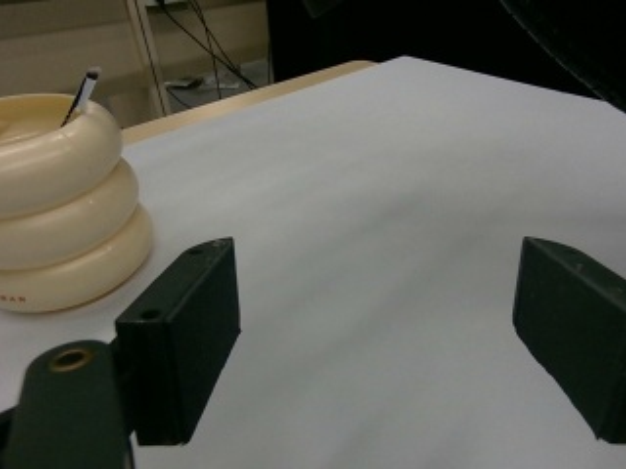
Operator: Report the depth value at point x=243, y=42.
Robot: I'd say 56.7 in.
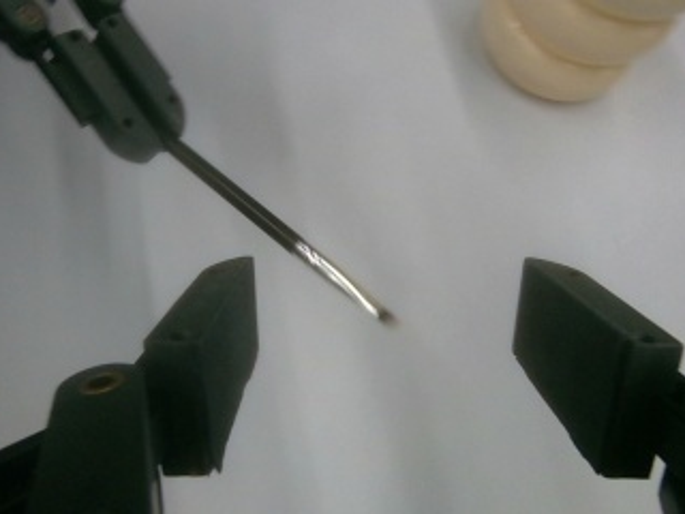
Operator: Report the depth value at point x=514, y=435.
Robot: I'd say 9.0 in.
